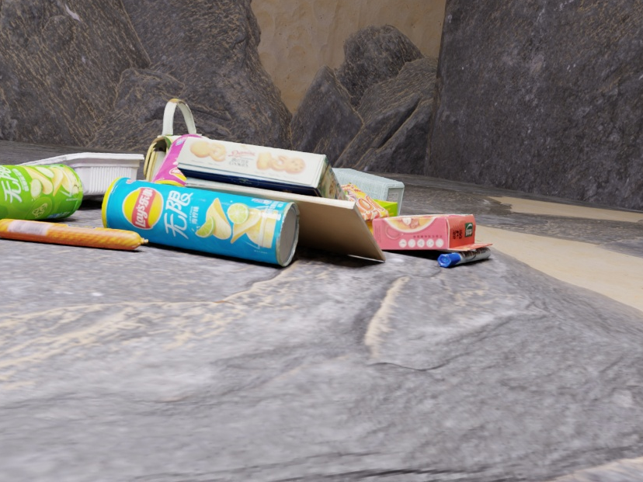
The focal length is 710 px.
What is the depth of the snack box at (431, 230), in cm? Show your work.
Edges: (377, 243), (491, 243)
Actual size across the view ≈ 15.3 cm
Apparent size = 491 - 377 = 114 px
Depth = focal length × actual size / apparent size = 710 × 15.3 / 114 = 95.3 cm
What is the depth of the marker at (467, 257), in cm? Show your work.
Edges: (437, 262), (490, 253)
Actual size across the view ≈ 6.9 cm
Apparent size = √((490 - 437)² + (262 - 253)²) = 54 px
Depth = focal length × actual size / apparent size = 710 × 6.9 / 54 = 90.7 cm
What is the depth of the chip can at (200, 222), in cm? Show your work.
Edges: (101, 205), (299, 235)
Actual size across the view ≈ 22.1 cm
Apparent size = √((299 - 101)² + (235 - 205)²) = 200 px
Depth = focal length × actual size / apparent size = 710 × 22.1 / 200 = 78.5 cm
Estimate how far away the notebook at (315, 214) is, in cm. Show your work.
Edges: (186, 185), (366, 223)
Actual size across the view ≈ 21.7 cm
Apparent size = √((366 - 186)² + (223 - 185)²) = 184 px
Depth = focal length × actual size / apparent size = 710 × 21.7 / 184 = 83.7 cm
